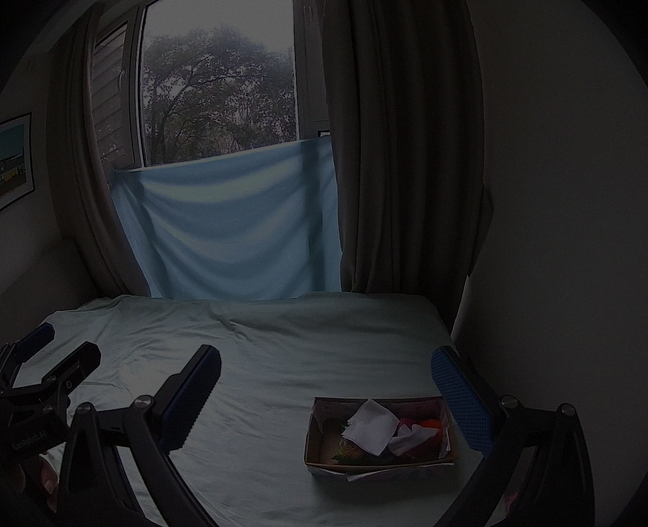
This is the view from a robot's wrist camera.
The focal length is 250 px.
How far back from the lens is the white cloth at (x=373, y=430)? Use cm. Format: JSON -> {"result_cm": 45.6}
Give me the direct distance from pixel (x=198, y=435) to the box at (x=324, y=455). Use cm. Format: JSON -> {"result_cm": 34.6}
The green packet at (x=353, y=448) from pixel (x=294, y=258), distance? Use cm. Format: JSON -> {"result_cm": 89.7}
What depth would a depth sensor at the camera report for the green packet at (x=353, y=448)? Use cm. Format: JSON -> {"result_cm": 42.3}
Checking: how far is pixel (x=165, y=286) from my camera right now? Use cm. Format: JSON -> {"result_cm": 127.9}
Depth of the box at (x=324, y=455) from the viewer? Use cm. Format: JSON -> {"result_cm": 47.8}
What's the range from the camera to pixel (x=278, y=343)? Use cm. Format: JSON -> {"result_cm": 81.2}
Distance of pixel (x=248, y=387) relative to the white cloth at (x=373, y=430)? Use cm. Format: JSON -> {"result_cm": 39.2}
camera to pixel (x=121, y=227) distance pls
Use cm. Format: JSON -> {"result_cm": 99.1}
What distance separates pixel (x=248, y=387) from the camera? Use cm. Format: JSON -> {"result_cm": 66.6}
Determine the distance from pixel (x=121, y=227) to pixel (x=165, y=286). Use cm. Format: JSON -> {"result_cm": 45.7}
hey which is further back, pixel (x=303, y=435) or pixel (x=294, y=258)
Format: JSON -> {"result": "pixel (x=294, y=258)"}
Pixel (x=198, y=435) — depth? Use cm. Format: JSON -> {"result_cm": 51.2}
